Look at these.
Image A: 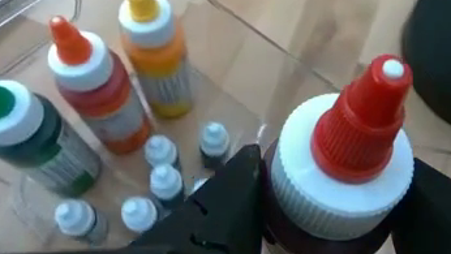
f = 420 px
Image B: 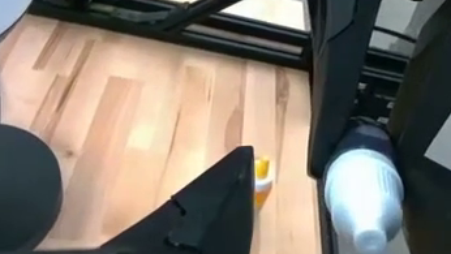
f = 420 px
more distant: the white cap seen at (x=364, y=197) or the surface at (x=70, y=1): the surface at (x=70, y=1)
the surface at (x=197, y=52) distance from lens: 621 millimeters
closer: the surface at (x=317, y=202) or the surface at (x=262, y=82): the surface at (x=317, y=202)
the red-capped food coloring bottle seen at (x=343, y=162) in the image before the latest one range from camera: 76 millimeters
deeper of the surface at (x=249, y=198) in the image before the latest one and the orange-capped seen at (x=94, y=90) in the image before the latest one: the orange-capped seen at (x=94, y=90) in the image before the latest one
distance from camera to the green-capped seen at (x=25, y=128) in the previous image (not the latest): 209 millimeters
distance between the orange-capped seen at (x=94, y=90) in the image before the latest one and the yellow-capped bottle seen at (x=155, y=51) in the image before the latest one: 37 millimeters
